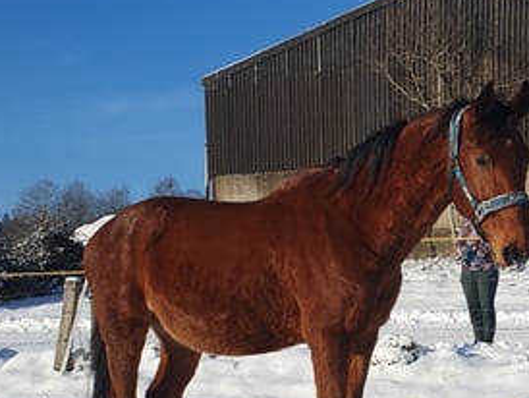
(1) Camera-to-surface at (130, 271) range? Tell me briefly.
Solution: Around 4.65 metres.
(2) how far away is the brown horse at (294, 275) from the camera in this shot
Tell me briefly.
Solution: It's 4.15 metres away.
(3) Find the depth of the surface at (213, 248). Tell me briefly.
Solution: Roughly 4.34 metres.
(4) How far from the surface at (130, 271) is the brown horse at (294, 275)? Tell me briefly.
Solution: Close to 0.94 metres.
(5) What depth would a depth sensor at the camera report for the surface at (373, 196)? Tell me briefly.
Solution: 3.99 metres, roughly.
